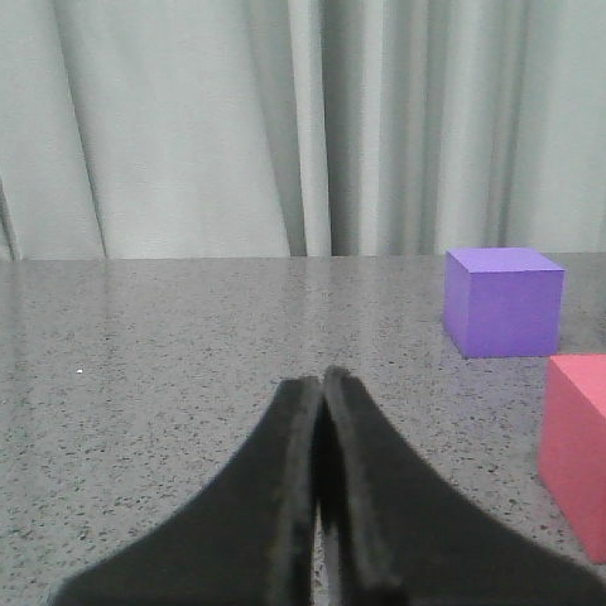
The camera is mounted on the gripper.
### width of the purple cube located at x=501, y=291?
7.9cm.

